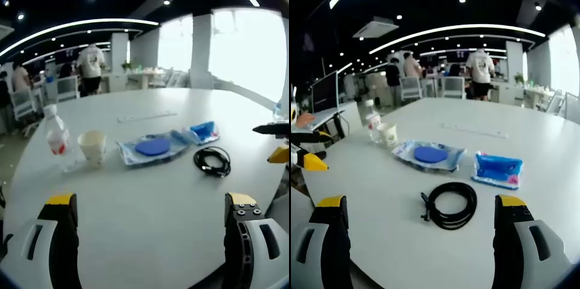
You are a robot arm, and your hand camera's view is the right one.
how much farther pixel (357, 123) is than the blue pouch located at (497, 170) (cm)	155.2
pixel (408, 178)-pixel (341, 84) closer to camera	pixel (408, 178)
the blue pouch located at (497, 170) → pixel (417, 176) length (cm)	20.9
pixel (491, 211) camera distance (cm)	21.9
Distance (pixel (491, 211), pixel (370, 50)) (cm)	591.5
